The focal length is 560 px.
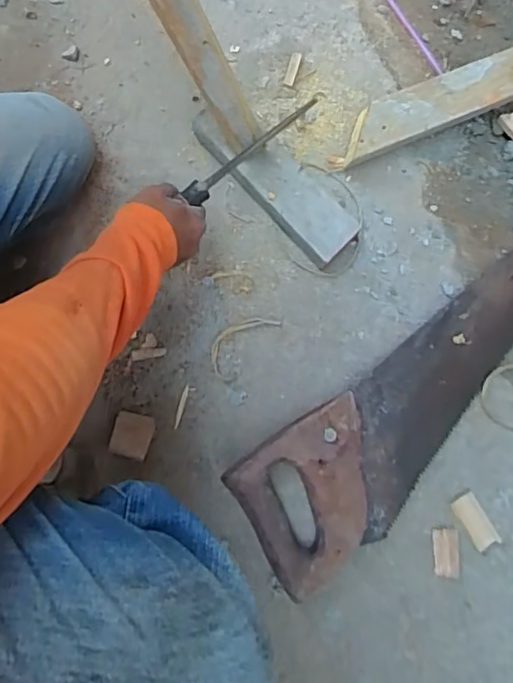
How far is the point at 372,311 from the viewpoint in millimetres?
627

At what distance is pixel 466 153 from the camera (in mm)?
663

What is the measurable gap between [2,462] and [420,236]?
0.499 metres

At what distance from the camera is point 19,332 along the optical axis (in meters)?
0.350

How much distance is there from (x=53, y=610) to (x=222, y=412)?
0.321 metres

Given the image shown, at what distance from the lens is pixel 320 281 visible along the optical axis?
62.7 centimetres

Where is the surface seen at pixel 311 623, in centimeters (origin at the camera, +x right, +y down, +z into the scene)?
(4.8, 24.3, 61.1)

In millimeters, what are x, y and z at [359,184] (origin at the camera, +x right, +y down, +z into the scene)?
(123, -192, 647)

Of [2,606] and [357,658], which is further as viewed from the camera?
[357,658]

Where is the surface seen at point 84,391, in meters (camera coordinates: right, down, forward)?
(-0.109, 0.025, 0.366)

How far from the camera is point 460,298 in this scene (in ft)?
2.051

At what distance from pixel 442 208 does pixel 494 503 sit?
0.308 meters

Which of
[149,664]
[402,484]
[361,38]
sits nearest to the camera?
[149,664]

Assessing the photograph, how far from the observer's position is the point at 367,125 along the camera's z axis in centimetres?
60.5

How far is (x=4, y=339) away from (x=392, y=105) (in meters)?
0.496

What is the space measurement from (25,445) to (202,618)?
0.122m

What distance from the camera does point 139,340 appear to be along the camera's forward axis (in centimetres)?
62.2

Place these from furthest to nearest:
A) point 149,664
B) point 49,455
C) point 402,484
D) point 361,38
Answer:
point 361,38 > point 402,484 > point 49,455 > point 149,664

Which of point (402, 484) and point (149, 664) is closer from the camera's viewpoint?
point (149, 664)

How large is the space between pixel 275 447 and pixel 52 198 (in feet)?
1.070

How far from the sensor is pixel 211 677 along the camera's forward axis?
11.69 inches

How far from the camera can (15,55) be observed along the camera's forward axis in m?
0.659
